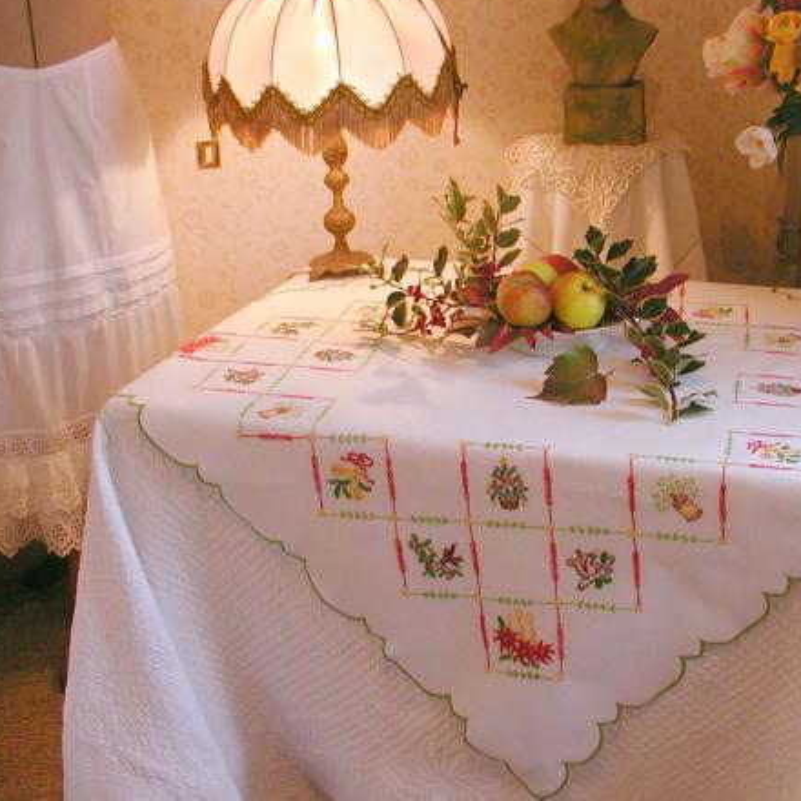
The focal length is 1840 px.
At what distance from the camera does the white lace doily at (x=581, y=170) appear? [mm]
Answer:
2703 millimetres
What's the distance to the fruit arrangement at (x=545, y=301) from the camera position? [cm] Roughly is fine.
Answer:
225 centimetres
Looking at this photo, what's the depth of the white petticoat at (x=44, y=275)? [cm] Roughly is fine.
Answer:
253 centimetres
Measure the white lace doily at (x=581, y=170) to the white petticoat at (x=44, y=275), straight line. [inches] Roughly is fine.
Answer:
31 inches
